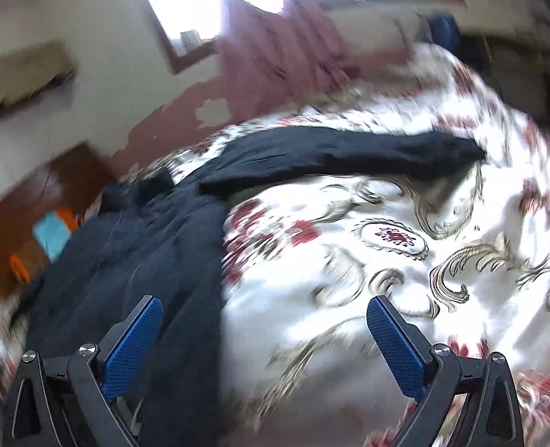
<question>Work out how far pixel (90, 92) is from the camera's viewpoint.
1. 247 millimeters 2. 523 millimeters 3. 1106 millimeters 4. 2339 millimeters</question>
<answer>3</answer>
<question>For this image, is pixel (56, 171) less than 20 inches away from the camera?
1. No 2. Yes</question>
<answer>1</answer>
